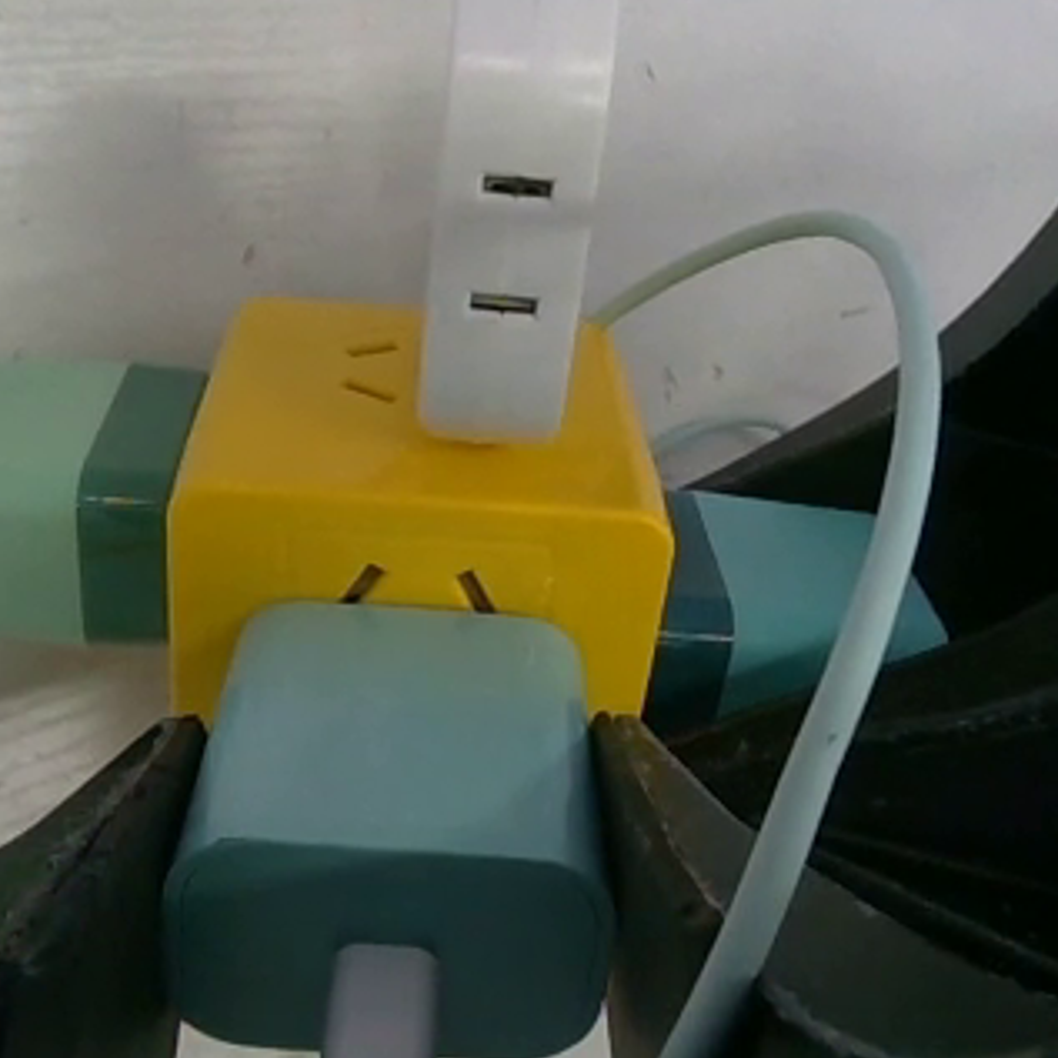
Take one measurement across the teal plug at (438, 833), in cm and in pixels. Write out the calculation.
Actual span ≈ 3.8 cm
Endpoints: (188, 819), (598, 842)
Span in the image = √((598 - 188)² + (842 - 819)²) = 411 px
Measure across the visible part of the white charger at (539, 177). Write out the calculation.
Actual span ≈ 1.5 cm
Endpoints: (442, 167), (595, 183)
Span in the image = √((595 - 442)² + (183 - 167)²) = 154 px
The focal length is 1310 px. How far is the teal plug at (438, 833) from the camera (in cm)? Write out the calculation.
Distance from the camera = focal length × actual span / span in the image = 1310 × 3.8 / 411 = 12.1 cm
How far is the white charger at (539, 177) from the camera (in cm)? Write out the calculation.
Distance from the camera = focal length × actual span / span in the image = 1310 × 1.5 / 154 = 12.8 cm
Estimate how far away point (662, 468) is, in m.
0.28
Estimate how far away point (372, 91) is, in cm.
23.7
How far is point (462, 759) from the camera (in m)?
0.13
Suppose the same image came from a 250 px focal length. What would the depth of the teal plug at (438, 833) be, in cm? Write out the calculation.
Distance from the camera = focal length × actual span / span in the image = 250 × 3.8 / 411 = 2.3 cm
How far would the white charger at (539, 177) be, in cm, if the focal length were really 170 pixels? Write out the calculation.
Distance from the camera = focal length × actual span / span in the image = 170 × 1.5 / 154 = 1.7 cm
